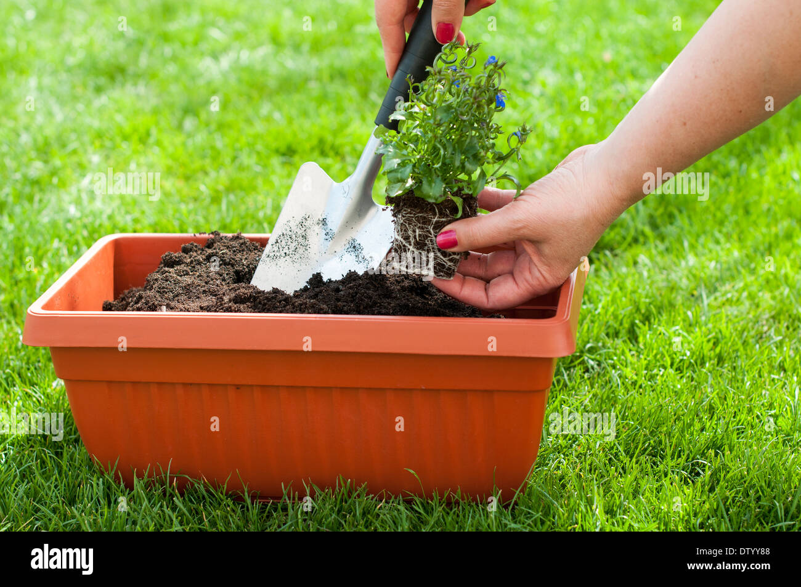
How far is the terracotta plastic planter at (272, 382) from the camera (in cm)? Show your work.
Edge pixels: (28, 312), (575, 351)
Actual size ≈ 35.9 cm
Apparent size = √((575 - 28)² + (351 - 312)²) = 548 px
Focal length ≈ 1950 px
Depth = focal length · actual size / apparent size = 1950 · 35.9 / 548 = 127.7 cm
